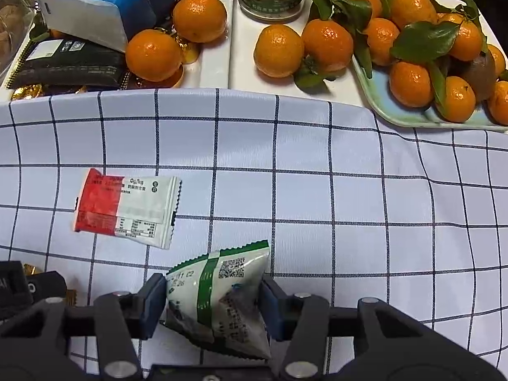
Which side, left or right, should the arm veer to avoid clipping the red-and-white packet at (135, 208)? Right
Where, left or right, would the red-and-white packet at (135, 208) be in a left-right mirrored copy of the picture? Right
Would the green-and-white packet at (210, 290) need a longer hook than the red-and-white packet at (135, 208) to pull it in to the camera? No
